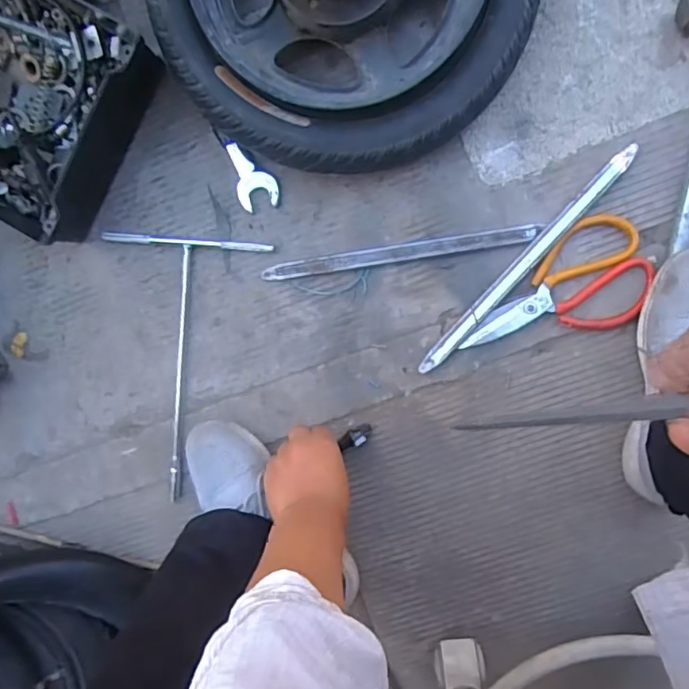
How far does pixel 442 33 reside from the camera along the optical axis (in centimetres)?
51.3

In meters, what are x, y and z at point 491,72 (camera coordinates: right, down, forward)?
(0.130, -0.240, 0.499)

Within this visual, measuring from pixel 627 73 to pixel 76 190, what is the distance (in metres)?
0.556

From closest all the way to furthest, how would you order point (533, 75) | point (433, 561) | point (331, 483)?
point (331, 483), point (533, 75), point (433, 561)

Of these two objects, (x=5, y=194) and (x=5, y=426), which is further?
(x=5, y=426)

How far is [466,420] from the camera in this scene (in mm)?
600

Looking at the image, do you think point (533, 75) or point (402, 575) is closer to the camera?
point (533, 75)

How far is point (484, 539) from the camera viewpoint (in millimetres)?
616

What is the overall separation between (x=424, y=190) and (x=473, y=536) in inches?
14.69

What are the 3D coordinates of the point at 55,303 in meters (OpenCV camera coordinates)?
(-0.321, -0.045, 0.628)

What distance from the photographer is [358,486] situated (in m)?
0.613

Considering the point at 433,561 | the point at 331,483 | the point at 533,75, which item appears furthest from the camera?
the point at 433,561

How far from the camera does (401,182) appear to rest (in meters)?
0.574

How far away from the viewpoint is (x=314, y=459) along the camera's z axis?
20.43 inches

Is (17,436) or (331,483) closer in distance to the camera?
(331,483)

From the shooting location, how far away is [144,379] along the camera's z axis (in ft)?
2.054

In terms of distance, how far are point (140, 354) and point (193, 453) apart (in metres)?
0.131

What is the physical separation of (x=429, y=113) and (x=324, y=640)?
42.8 centimetres

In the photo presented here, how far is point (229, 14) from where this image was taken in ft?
1.730

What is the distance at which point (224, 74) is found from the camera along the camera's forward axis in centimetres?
51.3

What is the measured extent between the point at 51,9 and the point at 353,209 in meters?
0.368

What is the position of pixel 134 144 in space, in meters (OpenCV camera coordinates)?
(-0.223, -0.213, 0.599)

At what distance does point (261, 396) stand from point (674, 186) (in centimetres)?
46.4
